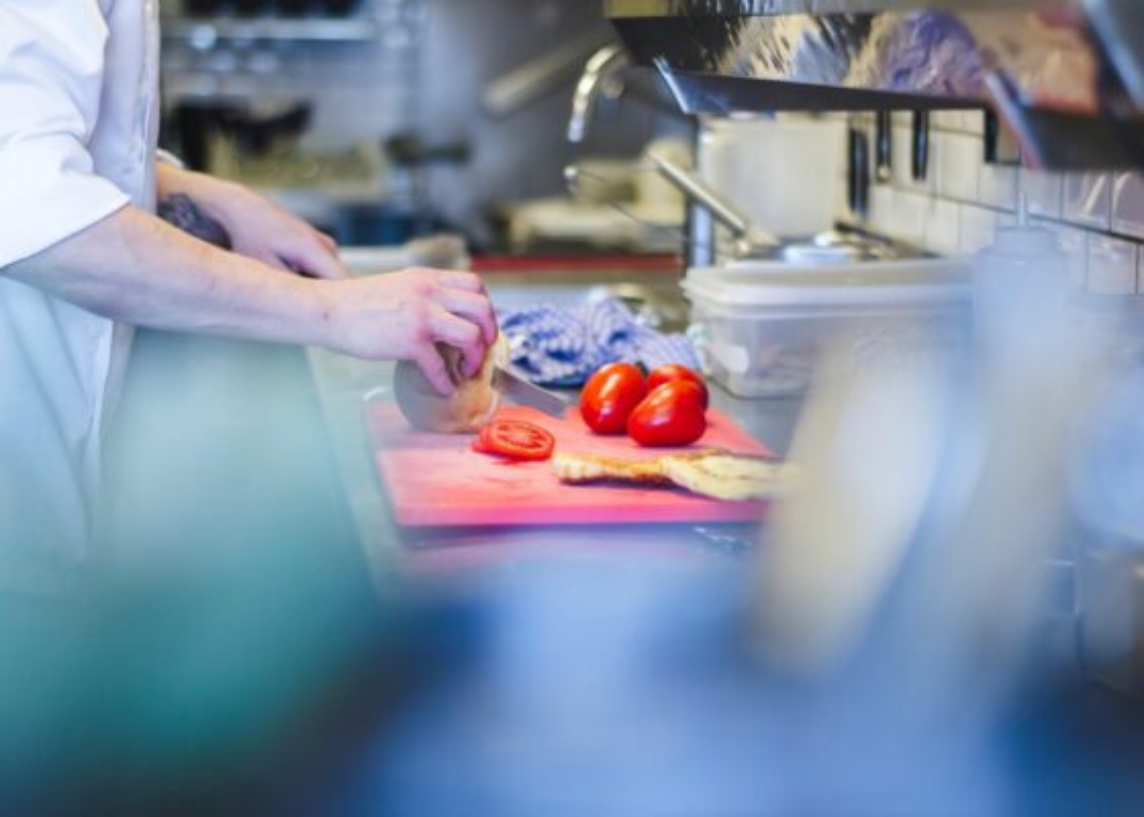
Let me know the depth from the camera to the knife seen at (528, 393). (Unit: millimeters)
~2631 mm
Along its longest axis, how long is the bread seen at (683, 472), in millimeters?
~193 mm
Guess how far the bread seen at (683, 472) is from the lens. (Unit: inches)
~91.3 in
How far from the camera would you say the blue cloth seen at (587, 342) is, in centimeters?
~291.0 cm
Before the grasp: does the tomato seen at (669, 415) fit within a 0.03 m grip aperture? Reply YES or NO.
NO
